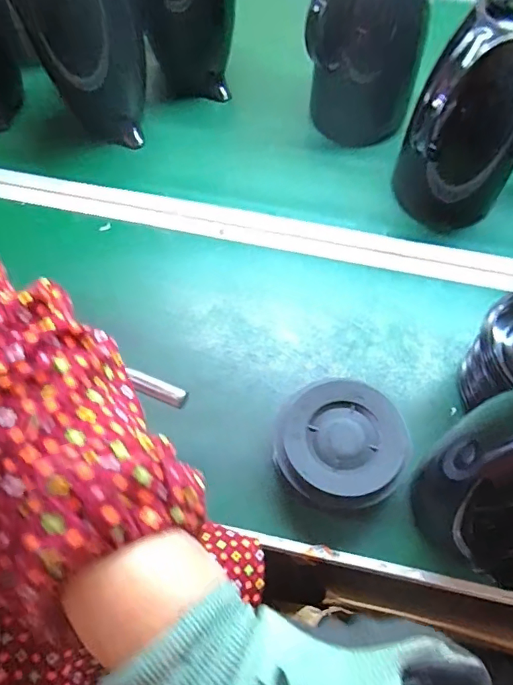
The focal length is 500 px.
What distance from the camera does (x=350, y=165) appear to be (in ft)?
2.209

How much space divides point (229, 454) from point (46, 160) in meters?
0.450

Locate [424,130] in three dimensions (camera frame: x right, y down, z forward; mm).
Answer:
(168, -206, 533)

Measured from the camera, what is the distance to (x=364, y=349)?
0.537 meters

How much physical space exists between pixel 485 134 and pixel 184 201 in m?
0.344

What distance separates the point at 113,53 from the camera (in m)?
0.662

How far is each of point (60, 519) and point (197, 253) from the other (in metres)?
0.445

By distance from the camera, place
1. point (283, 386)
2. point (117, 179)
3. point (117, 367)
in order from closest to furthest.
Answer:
point (117, 367) → point (283, 386) → point (117, 179)

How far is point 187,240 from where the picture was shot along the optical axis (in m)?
0.612

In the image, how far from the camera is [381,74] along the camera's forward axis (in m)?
0.681

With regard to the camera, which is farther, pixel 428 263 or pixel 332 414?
pixel 428 263

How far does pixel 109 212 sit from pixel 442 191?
1.306 feet

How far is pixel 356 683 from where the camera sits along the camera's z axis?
0.591 ft

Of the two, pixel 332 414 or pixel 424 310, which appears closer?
pixel 332 414

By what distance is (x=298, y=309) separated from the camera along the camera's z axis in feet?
1.855

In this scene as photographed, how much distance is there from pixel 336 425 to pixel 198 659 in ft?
0.952

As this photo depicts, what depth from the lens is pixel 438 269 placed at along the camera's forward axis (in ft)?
1.945

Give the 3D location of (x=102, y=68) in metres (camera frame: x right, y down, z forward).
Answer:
(-0.189, -0.328, 0.674)

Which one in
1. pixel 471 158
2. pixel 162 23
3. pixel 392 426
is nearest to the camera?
pixel 392 426

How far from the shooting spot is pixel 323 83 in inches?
27.71

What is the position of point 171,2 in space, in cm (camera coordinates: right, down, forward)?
(-10.7, -41.8, 70.2)

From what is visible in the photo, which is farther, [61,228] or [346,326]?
[61,228]

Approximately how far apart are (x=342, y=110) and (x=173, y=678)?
70.1 centimetres
